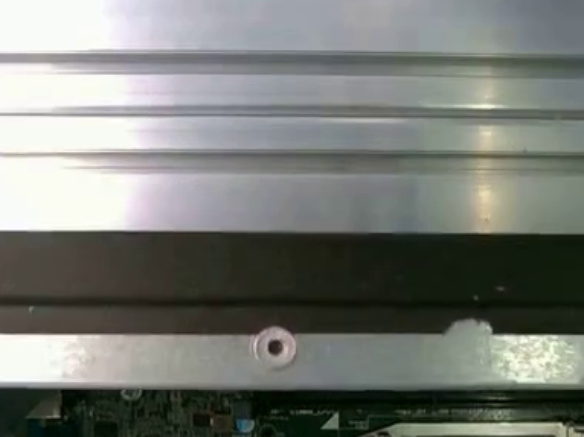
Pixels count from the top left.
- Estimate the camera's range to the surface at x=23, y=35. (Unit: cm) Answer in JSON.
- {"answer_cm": 24.3}
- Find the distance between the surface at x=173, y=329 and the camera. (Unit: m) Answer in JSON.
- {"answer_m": 0.070}
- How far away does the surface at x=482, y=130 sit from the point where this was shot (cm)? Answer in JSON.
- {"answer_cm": 25.8}
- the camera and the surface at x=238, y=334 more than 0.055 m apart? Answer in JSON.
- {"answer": true}
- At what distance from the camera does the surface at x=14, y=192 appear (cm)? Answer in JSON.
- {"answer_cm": 24.7}
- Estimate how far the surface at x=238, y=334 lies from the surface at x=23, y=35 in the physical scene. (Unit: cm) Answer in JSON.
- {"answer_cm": 21.9}
